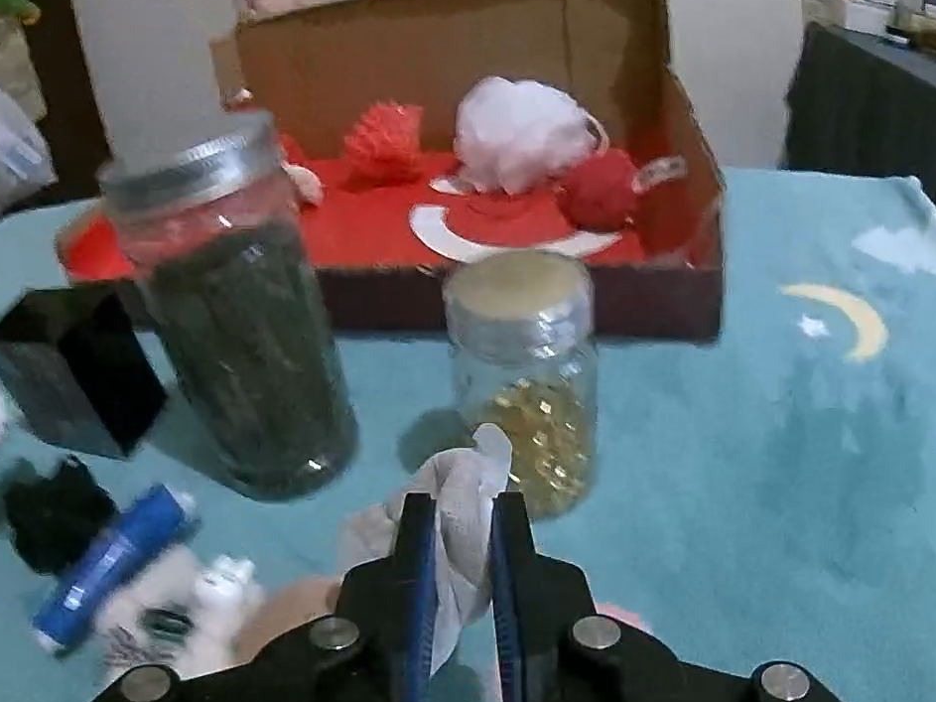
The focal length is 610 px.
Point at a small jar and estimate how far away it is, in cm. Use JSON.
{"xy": [515, 308], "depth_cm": 15.5}
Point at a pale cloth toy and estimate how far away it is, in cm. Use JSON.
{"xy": [521, 133], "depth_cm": 37.0}
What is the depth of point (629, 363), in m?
0.250
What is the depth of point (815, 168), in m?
1.018
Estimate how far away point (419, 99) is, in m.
0.461
